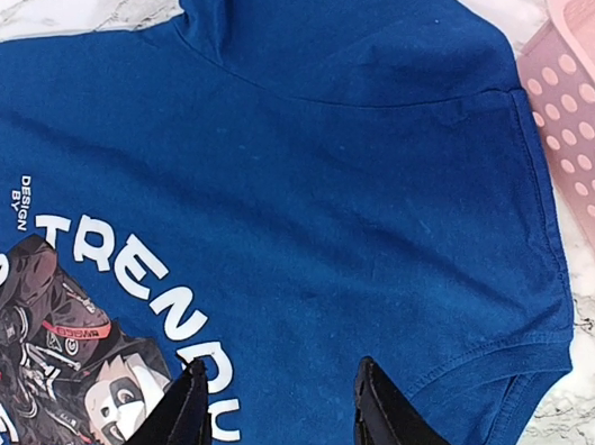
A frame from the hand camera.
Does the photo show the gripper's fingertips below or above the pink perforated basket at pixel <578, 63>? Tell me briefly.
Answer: The gripper's fingertips appear below the pink perforated basket at pixel <578, 63> in the photo.
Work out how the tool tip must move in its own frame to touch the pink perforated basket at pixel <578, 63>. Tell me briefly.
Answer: Move the gripper 0.118 metres right, 0.081 metres up and 0.058 metres forward.
